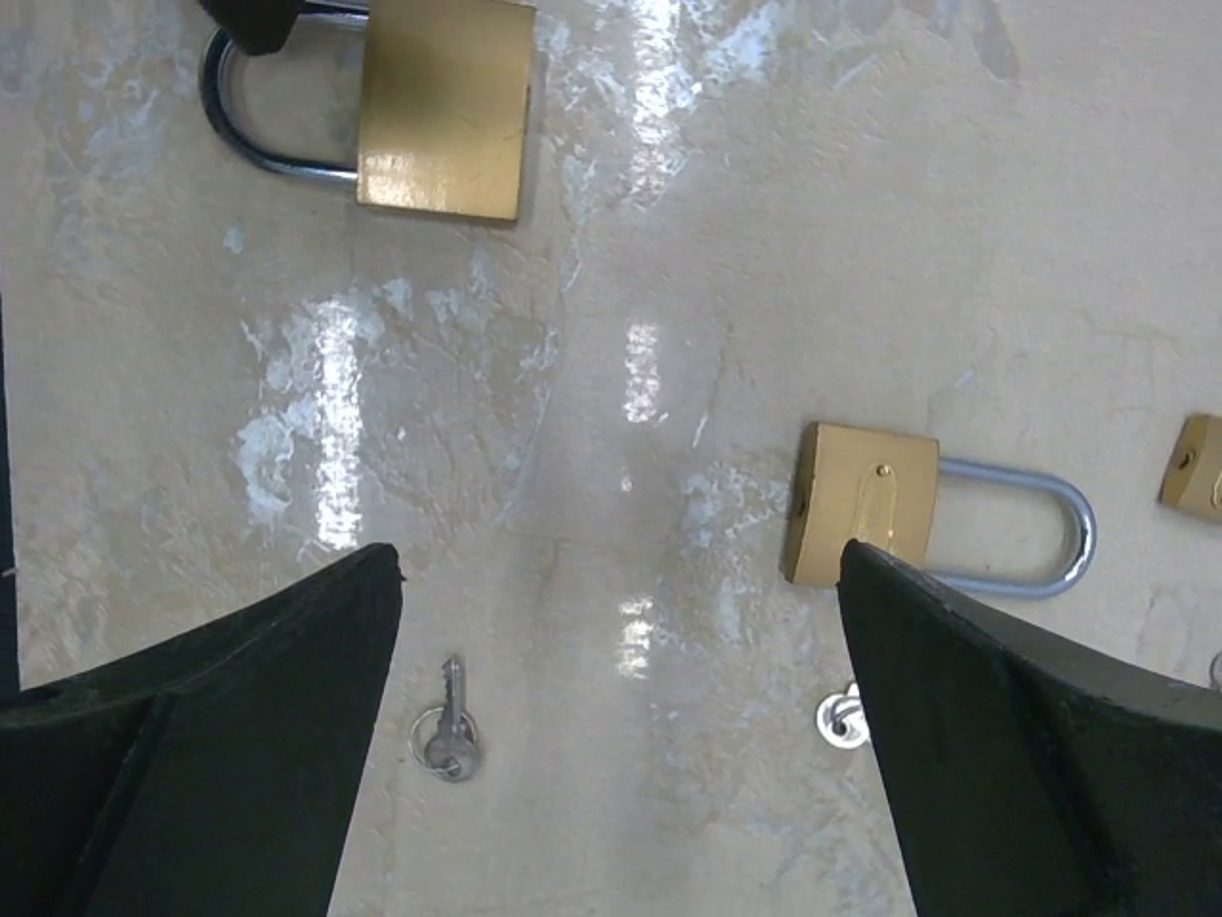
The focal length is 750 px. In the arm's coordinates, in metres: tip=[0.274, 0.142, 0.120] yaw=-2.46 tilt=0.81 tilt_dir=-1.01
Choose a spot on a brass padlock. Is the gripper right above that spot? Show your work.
Brass padlock: at (1194, 469)
Where the gripper would land: (581, 498)
Offset right in the picture: about 0.224 m
Offset up in the picture: about 0.010 m
Picture right, in the arm's axes = (cos(yaw), sin(yaw)) = (cos(-2.46), sin(-2.46)) = (-0.777, -0.630)
Picture up, in the arm's axes = (-sin(yaw), cos(yaw)) = (0.630, -0.777)
Move = offset right * picture right + offset up * picture up = 0.224 * (-0.777, -0.630) + 0.010 * (0.630, -0.777) = (-0.168, -0.149) m
Goal = tip + move = (0.274, 0.142) + (-0.168, -0.149) = (0.106, -0.007) m
Distance to move = sqrt((-0.168)^2 + (-0.149)^2) = 0.225 m
Lined up (within 0.02 m)? 0.225 >= 0.02, so no
